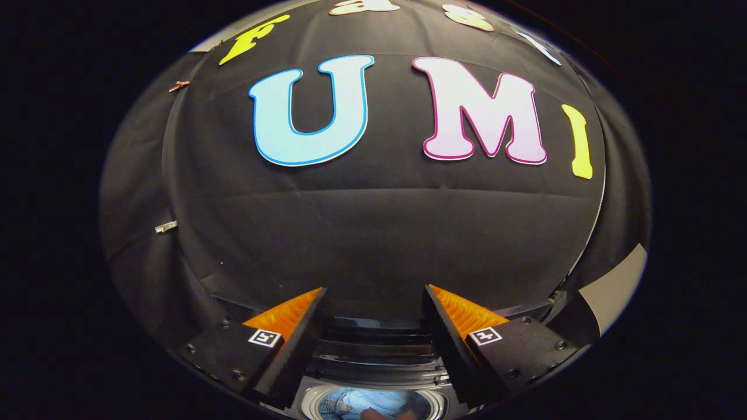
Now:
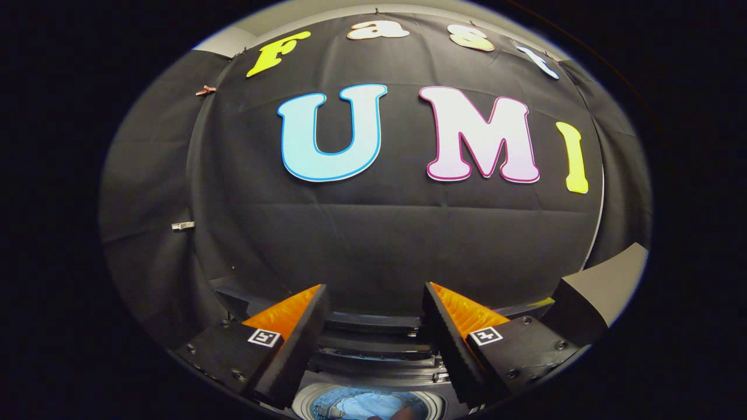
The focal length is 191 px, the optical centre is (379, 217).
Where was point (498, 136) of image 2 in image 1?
[503, 113]
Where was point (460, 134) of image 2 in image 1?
[461, 108]
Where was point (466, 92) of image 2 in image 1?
[466, 65]
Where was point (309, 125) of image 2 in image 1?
[284, 104]
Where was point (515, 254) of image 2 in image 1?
[517, 240]
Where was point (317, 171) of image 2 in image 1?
[295, 154]
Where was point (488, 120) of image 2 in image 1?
[492, 95]
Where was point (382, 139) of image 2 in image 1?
[369, 114]
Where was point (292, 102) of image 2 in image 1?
[264, 82]
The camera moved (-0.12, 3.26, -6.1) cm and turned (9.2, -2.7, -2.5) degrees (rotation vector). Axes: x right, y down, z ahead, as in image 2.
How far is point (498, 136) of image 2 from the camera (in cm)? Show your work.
In image 1: (503, 113)
Lens distortion: too large to triangulate
Estimated depth ≈ 41.2 cm
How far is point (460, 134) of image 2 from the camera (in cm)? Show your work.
In image 1: (461, 108)
Lens distortion: too large to triangulate
Estimated depth ≈ 42.6 cm
